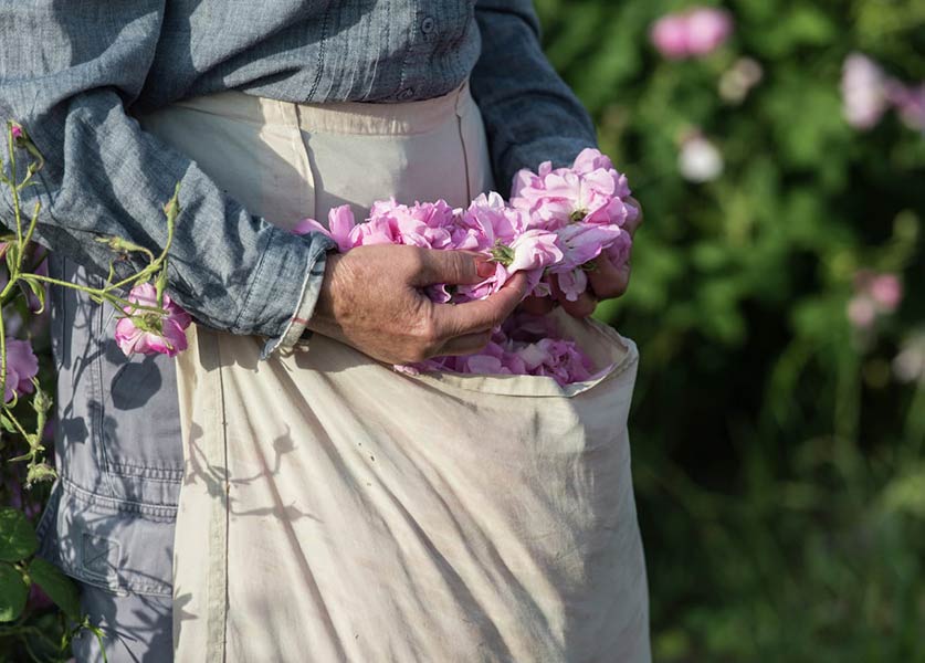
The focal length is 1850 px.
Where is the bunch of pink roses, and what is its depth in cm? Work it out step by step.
Location: (516, 244)
Edges: (297, 231), (629, 244)
Span in pixels = sqrt((629 - 297)^2 + (244 - 231)^2) = 332 px
Actual span ≈ 24.8 cm
Depth = focal length * actual span / span in pixels = 1850 * 24.8 / 332 = 138.2 cm
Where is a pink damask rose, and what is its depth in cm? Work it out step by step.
Location: (574, 192)
Edges: (512, 193), (630, 192)
Span in pixels = sqrt((630 - 512)^2 + (193 - 192)^2) = 118 px
Actual span ≈ 9.0 cm
Depth = focal length * actual span / span in pixels = 1850 * 9.0 / 118 = 141.1 cm
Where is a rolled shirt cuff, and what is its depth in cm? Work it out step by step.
Location: (285, 288)
Edges: (261, 358), (306, 234)
Span in pixels = sqrt((306 - 261)^2 + (358 - 234)^2) = 132 px
Actual span ≈ 9.0 cm
Depth = focal length * actual span / span in pixels = 1850 * 9.0 / 132 = 126.1 cm
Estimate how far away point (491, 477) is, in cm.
132.7
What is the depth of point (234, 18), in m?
1.304
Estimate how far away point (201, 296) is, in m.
1.273
